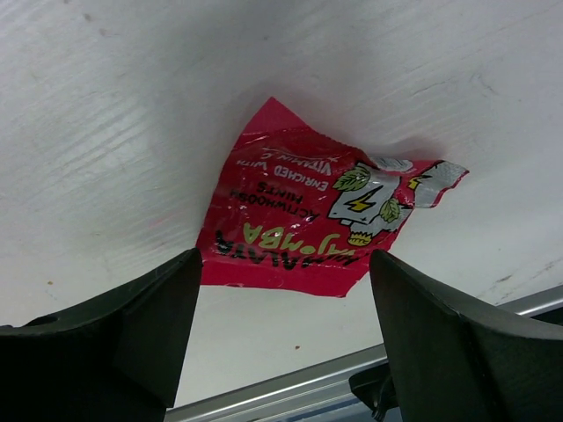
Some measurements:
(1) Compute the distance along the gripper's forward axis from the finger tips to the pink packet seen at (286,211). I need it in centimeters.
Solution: 0.6 cm
